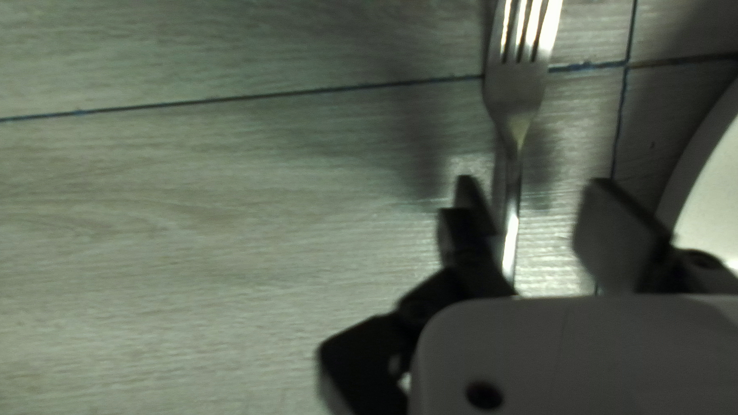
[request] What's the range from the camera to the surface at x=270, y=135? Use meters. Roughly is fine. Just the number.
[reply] 0.16
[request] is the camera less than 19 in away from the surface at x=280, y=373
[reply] yes
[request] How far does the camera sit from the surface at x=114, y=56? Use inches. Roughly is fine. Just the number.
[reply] 6
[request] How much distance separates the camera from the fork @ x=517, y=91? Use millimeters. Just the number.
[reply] 153
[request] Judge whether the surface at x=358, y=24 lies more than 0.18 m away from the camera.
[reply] no
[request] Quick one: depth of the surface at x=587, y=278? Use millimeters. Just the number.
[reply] 187
